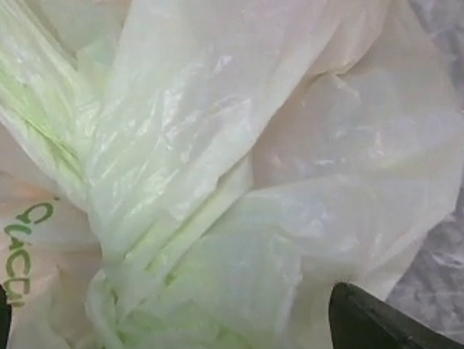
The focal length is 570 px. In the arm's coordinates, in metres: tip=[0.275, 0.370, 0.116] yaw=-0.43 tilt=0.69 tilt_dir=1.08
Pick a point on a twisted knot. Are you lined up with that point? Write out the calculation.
Twisted knot: at (118, 302)
Going straight down, the gripper lands at: (166, 296)
Offset right in the picture: about -0.012 m
Offset up in the picture: about 0.001 m
Picture right, in the arm's axes = (cos(yaw), sin(yaw)) = (cos(-0.43), sin(-0.43)) = (0.909, -0.417)
Picture up, in the arm's axes = (-sin(yaw), cos(yaw)) = (0.417, 0.909)
Move = offset right * picture right + offset up * picture up = -0.012 * (0.909, -0.417) + 0.001 * (0.417, 0.909) = (-0.010, 0.006) m
Target = tip + move = (0.275, 0.370) + (-0.010, 0.006) = (0.265, 0.376) m
Distance to move = sqrt((-0.010)^2 + 0.006^2) = 0.012 m
Lined up (within 0.02 m)? 0.012 < 0.02, so yes
